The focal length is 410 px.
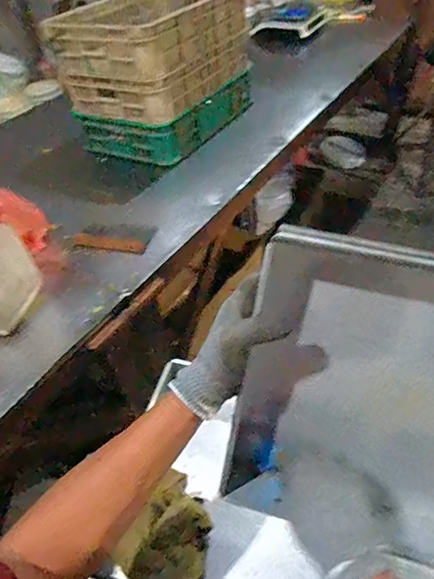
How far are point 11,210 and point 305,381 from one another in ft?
3.054

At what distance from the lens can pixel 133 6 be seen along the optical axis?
165.7 cm

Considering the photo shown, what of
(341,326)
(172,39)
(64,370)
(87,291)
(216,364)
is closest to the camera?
(216,364)

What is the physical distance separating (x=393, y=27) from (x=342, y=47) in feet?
1.050

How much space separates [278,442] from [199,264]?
0.645 meters

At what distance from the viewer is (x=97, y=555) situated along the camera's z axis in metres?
0.392

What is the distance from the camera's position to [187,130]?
1398mm

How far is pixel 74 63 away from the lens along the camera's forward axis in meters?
1.296

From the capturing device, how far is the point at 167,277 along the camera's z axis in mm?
1034

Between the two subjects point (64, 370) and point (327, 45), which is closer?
point (64, 370)

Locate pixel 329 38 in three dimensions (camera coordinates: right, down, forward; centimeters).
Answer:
(59.6, -132.7, 217.1)

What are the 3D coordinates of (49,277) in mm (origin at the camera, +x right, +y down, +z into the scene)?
(-421, -29, 1048)

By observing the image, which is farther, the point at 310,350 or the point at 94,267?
the point at 94,267

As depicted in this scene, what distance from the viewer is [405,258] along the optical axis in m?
0.368

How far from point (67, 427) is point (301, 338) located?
589mm

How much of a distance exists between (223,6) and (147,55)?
0.336 m

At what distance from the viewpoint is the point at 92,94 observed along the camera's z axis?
133.8 centimetres

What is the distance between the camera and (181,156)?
1.376 metres

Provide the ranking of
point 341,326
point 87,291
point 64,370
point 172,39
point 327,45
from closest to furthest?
point 341,326
point 64,370
point 87,291
point 172,39
point 327,45

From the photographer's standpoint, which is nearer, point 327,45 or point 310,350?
point 310,350

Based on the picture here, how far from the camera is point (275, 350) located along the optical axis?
49.0 centimetres

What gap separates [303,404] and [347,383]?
59mm

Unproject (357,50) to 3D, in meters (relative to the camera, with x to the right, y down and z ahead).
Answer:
(0.730, -1.236, 2.120)
